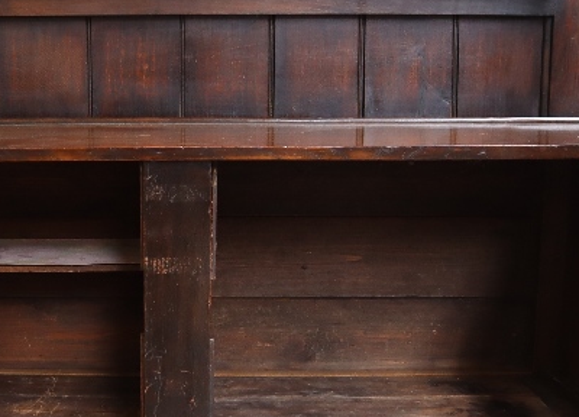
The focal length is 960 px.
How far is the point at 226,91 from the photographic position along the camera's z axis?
221 cm

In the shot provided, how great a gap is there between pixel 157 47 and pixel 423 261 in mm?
782

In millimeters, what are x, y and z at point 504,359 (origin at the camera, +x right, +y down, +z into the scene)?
(491, 351, 2273)

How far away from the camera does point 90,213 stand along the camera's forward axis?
216cm

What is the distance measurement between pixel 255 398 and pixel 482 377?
55cm

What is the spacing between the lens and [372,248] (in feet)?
7.29

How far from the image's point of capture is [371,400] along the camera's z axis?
2.04m

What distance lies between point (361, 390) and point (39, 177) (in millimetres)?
858

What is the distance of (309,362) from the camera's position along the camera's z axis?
7.27 ft

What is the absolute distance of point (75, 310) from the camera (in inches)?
86.0

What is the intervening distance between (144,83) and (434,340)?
89cm

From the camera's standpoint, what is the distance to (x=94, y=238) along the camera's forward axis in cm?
214

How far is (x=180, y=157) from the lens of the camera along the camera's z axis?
5.36 feet

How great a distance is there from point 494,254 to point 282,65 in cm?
65

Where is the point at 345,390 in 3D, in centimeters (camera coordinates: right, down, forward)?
(12, 40, 210)

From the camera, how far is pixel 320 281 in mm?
2216

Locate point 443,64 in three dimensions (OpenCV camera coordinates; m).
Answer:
(0.34, -0.33, 2.25)

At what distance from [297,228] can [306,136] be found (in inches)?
16.4
